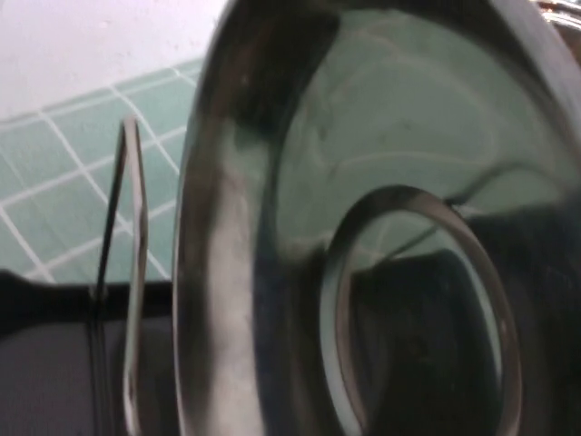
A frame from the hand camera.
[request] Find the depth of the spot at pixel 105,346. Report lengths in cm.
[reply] 29.2cm
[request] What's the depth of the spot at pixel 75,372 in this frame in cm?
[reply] 28.1cm
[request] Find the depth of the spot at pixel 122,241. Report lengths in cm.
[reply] 32.7cm
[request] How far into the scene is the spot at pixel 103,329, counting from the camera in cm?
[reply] 29.7cm
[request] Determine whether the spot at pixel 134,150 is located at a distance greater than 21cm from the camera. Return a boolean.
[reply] True
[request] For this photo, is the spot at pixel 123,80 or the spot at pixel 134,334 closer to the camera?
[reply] The spot at pixel 134,334
